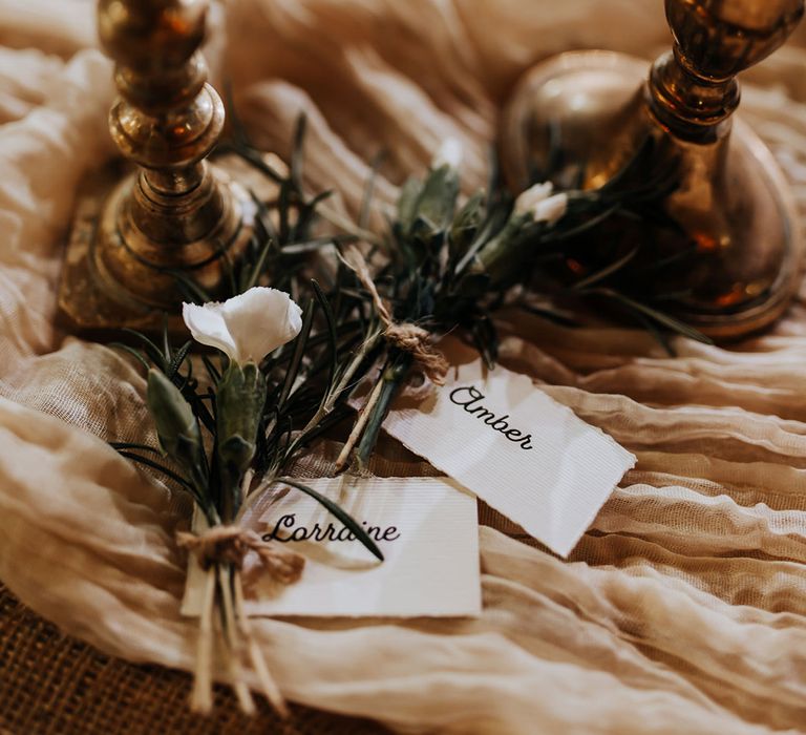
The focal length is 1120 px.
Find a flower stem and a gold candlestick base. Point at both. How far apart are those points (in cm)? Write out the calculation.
Flower stem: at (257, 654), depth ≈ 30.8 cm
Gold candlestick base: at (602, 139), depth ≈ 41.6 cm
Difference across the image ≈ 20.0 cm
Depth difference = 41.6 - 30.8 = 10.8 cm
Distance = √(difference across the image² + depth difference²) = √(20.0² + 10.8²) = 22.7 cm
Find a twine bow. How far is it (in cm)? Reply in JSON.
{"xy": [401, 331], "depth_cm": 35.5}
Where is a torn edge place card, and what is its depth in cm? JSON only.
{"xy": [350, 568], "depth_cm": 32.9}
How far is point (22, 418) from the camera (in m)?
0.33
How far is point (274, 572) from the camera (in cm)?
32.5
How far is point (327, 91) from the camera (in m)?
0.48
